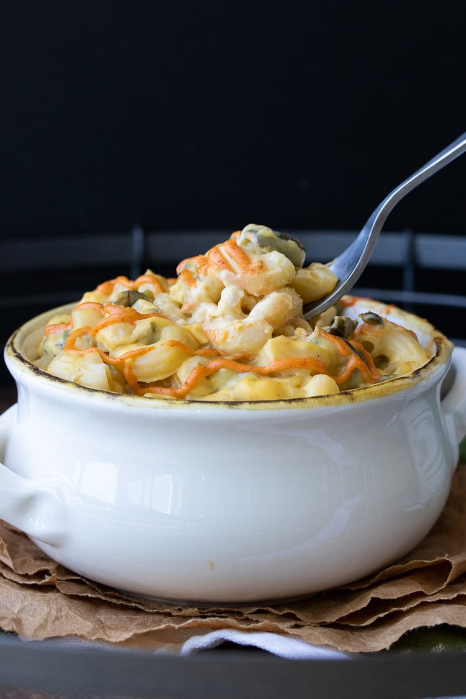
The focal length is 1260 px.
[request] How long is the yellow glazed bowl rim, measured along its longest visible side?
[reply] 12.3 cm.
